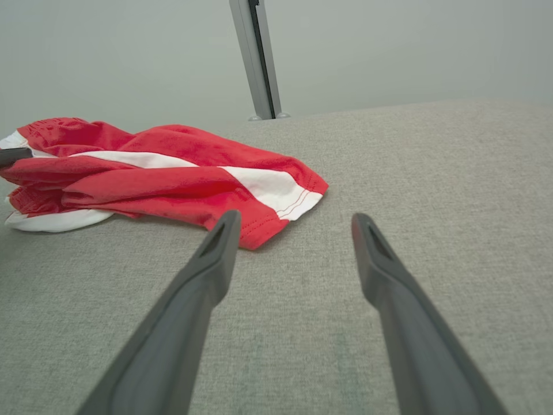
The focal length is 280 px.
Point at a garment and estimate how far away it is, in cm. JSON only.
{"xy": [171, 172], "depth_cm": 22.7}
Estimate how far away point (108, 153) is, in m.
0.237
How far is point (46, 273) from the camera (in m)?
0.213
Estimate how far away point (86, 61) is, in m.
0.609
